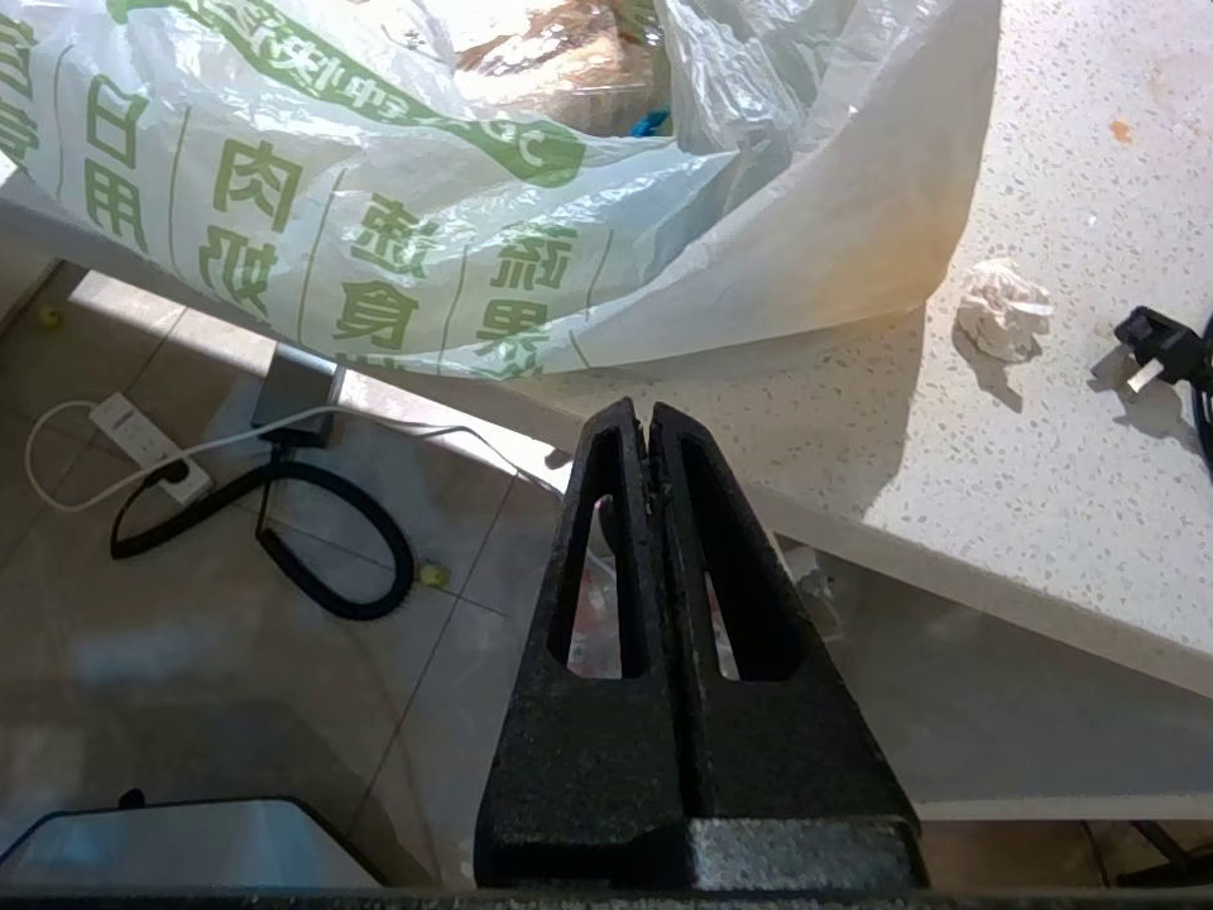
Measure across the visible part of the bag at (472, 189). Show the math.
Actual size ≈ 32.4 cm
Opposite edges: (46, 189), (972, 189)
Apparent size = 972 − 46 = 926 px
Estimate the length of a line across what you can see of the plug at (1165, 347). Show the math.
Actual size ≈ 3.3 cm
Opposite edges: (1159, 313), (1173, 383)
Apparent size = √((1173 − 1159)² + (383 − 313)²) = 71 px
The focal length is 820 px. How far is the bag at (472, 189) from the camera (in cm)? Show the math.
Distance from the camera = focal length × actual size ÷ apparent size = 820 × 32.4 ÷ 926 = 28.7 cm
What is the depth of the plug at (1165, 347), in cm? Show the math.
Distance from the camera = focal length × actual size ÷ apparent size = 820 × 3.3 ÷ 71 = 38.1 cm
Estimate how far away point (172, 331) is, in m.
1.26
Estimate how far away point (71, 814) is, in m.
0.94
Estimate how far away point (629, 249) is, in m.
0.28
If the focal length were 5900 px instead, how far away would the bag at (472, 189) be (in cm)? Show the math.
Distance from the camera = focal length × actual size ÷ apparent size = 5900 × 32.4 ÷ 926 = 206.4 cm
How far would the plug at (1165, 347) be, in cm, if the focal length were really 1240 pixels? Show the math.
Distance from the camera = focal length × actual size ÷ apparent size = 1240 × 3.3 ÷ 71 = 57.6 cm
